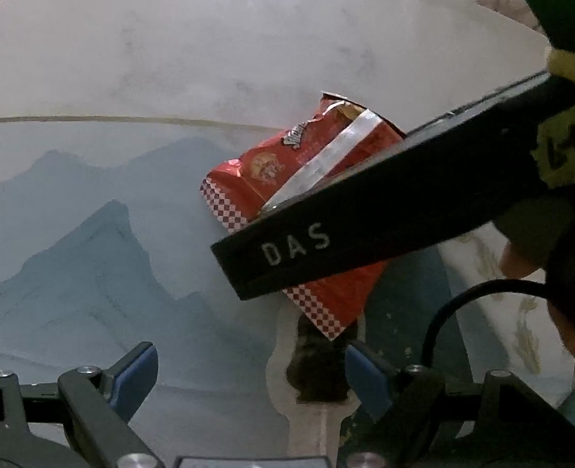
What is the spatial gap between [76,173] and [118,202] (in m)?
0.034

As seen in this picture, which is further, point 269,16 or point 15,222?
point 269,16

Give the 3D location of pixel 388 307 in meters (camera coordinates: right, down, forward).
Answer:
(0.054, 0.038, 0.199)

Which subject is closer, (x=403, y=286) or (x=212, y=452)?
(x=212, y=452)

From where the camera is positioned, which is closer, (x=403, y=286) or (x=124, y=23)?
(x=403, y=286)

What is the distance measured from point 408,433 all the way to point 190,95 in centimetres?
21.3

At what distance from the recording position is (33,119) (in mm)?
204

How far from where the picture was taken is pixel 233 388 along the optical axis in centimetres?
17.7

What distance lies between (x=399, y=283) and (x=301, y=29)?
18.3cm

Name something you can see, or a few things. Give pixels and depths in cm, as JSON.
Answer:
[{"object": "bag", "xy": [283, 174], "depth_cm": 18.1}, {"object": "blue mountain-print mat", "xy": [48, 242], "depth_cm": 18.3}]

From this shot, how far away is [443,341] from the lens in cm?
19.8

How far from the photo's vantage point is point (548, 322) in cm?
21.2

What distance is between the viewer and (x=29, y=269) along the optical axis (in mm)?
178

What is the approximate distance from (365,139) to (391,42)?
124mm

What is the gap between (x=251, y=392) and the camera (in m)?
0.177

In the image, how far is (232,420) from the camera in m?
0.172

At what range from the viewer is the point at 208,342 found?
0.596 feet

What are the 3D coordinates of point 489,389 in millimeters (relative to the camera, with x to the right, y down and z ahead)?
(52, 38, 83)
